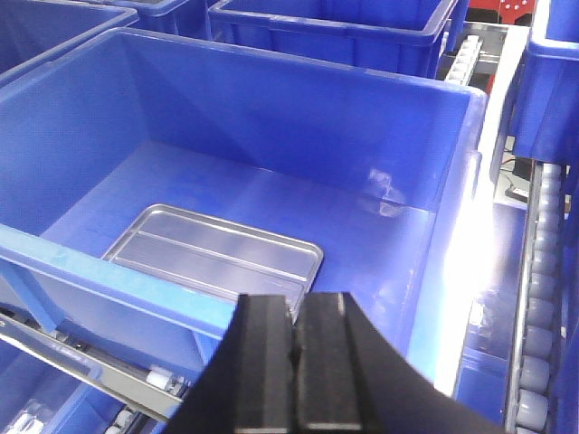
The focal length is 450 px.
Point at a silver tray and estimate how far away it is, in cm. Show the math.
Location: (213, 257)
Edges: (124, 232), (312, 282)
Span in pixels = sqrt((312 - 124)^2 + (282 - 232)^2) = 195 px
Real span ≈ 23.6 cm
Distance from the camera = focal length * real span / span in pixels = 450 * 23.6 / 195 = 54.5 cm
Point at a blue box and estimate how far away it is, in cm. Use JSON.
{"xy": [298, 126], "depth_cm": 55.5}
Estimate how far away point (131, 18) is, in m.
0.63
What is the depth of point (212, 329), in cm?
26.4
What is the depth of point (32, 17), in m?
0.76
